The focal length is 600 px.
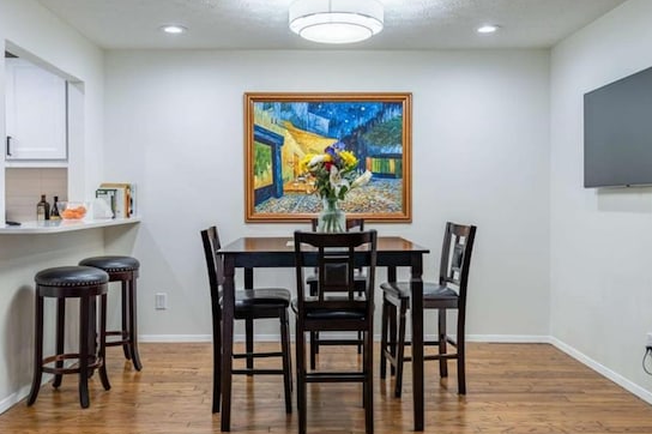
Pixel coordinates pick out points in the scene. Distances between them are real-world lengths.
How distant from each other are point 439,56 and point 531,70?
73 centimetres

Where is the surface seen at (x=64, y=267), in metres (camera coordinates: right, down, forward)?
(-1.47, 0.29, 3.35)

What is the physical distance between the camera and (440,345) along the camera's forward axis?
11.7ft

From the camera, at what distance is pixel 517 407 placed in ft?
10.5

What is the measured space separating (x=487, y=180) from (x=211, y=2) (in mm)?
2490

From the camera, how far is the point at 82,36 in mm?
4247

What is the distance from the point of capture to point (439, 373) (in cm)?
380

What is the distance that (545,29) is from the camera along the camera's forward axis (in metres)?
4.13

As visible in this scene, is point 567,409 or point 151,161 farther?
point 151,161

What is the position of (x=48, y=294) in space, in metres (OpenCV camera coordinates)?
(-1.49, 0.41, 3.19)

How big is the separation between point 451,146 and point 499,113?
1.51 ft

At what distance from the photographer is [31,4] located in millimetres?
3478

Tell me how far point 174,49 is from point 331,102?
4.26 feet

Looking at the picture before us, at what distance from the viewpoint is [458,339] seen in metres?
3.47

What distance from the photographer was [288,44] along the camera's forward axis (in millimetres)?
4529

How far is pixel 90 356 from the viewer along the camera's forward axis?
10.9ft

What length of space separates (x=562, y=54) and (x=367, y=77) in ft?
4.82

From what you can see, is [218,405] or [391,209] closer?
[218,405]

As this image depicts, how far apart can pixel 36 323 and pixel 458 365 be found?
7.79ft

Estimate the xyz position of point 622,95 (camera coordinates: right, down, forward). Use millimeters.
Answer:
(1688, -692, 3387)

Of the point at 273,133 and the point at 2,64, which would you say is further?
the point at 273,133
